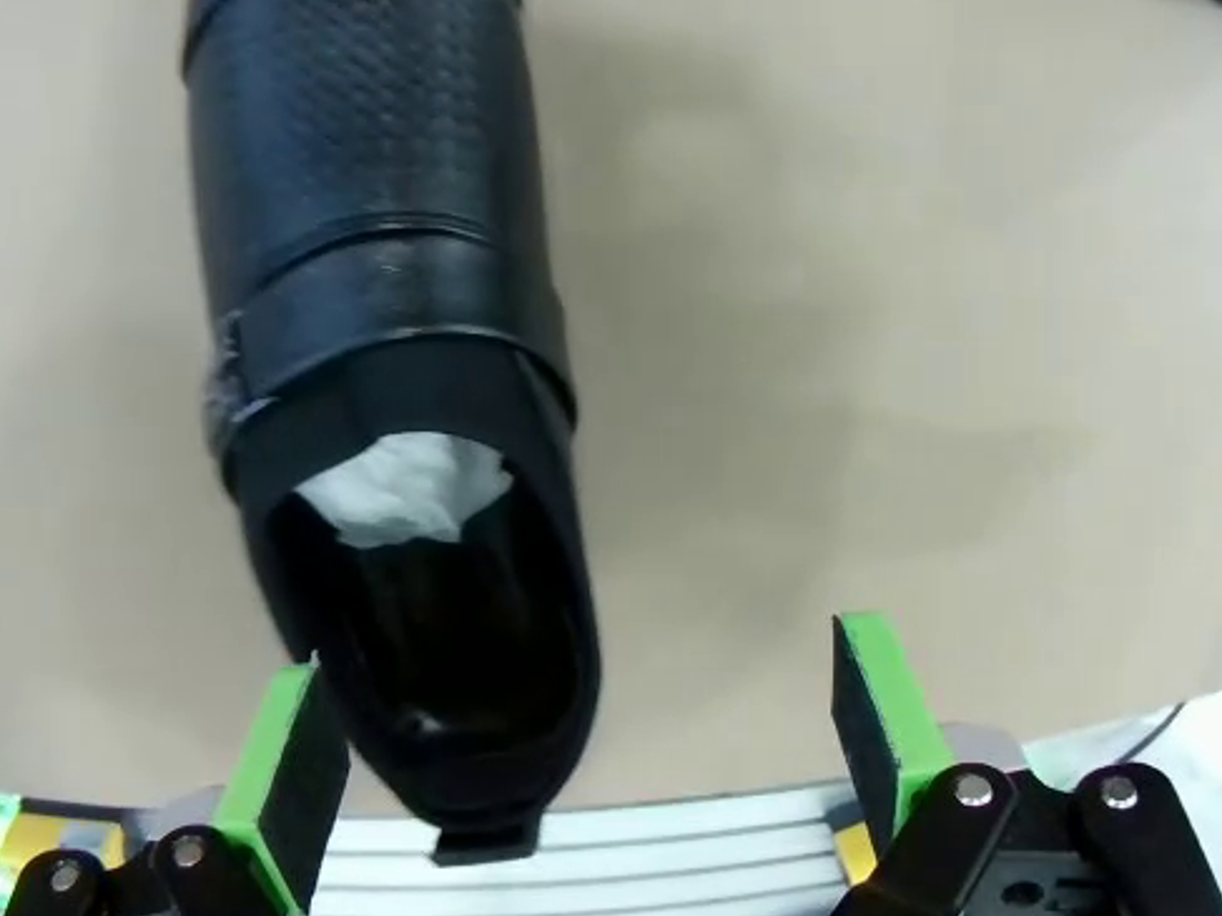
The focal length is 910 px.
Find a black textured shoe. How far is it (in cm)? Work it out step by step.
Position in the image: (370, 204)
Edge pixels: (220, 336), (557, 303)
Size in pixels = √((557 - 220)² + (336 - 303)²) = 339 px
Physical size ≈ 6.9 cm
Depth = focal length × physical size / size in pixels = 910 × 6.9 / 339 = 18.5 cm
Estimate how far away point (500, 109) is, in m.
0.189
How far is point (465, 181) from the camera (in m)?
0.178
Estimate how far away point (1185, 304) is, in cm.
26.8
